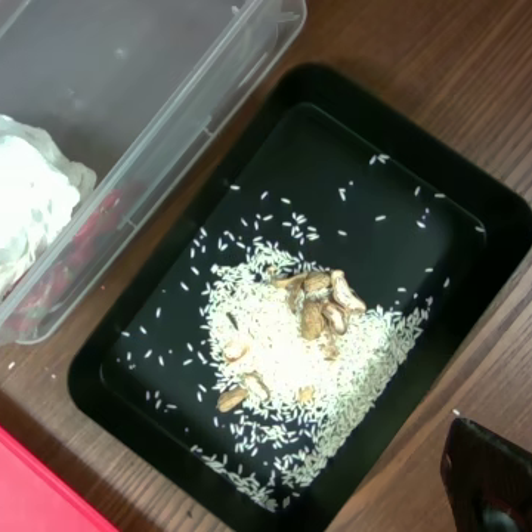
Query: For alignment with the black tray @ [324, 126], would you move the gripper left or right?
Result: Right!
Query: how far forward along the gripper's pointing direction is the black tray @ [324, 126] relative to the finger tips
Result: About 276mm, forward only.
